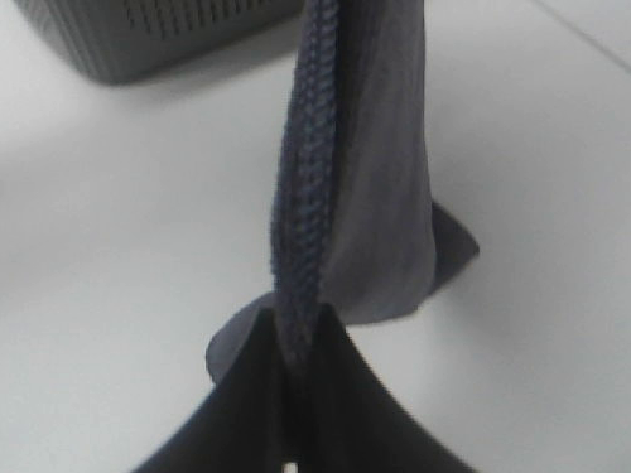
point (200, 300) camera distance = 35 centimeters.
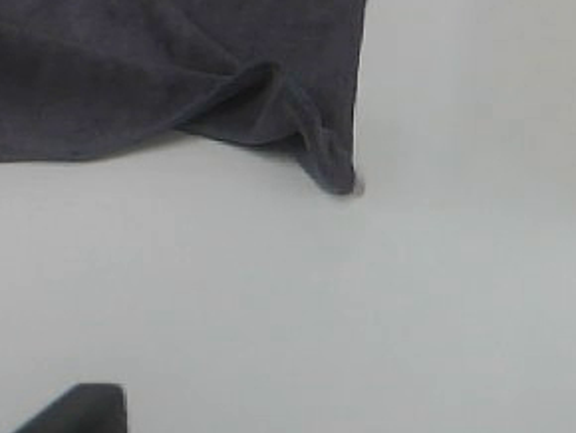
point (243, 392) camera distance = 40 centimeters.
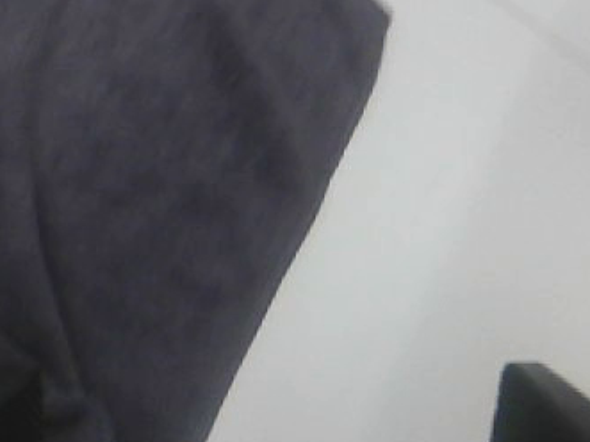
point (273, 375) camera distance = 33 centimeters.
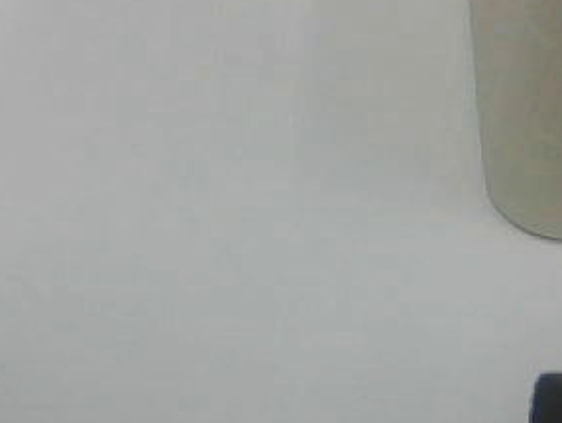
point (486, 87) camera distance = 47 centimeters.
